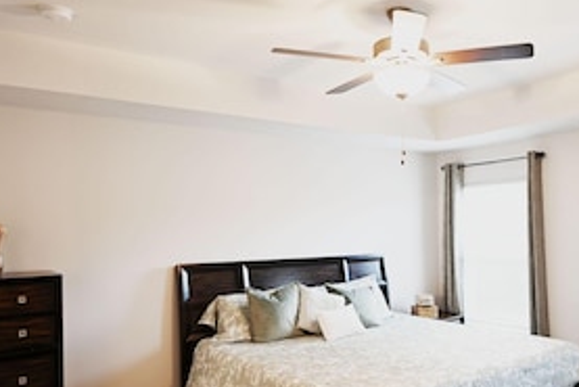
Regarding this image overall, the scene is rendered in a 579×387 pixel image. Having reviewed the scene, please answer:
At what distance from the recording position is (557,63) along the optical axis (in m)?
3.51

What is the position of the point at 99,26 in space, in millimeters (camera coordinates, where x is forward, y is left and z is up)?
(3253, 1002, 919)

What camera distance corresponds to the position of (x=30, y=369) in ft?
10.9

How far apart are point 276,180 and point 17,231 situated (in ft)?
6.24

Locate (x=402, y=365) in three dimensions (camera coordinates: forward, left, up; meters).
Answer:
(3.06, -0.69, -1.02)

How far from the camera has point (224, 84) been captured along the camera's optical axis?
4015 mm

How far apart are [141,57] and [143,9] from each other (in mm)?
814

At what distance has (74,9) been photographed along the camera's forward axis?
302 centimetres

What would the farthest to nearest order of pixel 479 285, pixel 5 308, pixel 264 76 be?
pixel 479 285, pixel 264 76, pixel 5 308

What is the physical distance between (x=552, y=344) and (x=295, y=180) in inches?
100

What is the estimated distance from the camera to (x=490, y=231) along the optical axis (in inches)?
199

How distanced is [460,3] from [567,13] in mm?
623

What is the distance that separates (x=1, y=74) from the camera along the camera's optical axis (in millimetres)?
3375

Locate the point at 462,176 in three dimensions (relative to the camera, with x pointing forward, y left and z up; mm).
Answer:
(5309, -1830, 169)

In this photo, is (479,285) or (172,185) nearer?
(172,185)

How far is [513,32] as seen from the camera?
299 cm

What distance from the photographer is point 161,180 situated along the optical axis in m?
4.29

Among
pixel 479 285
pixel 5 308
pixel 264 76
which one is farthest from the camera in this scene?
pixel 479 285

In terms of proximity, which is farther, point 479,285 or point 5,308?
point 479,285

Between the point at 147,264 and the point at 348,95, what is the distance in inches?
81.5

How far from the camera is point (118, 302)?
4060 mm

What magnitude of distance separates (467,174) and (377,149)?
97 cm
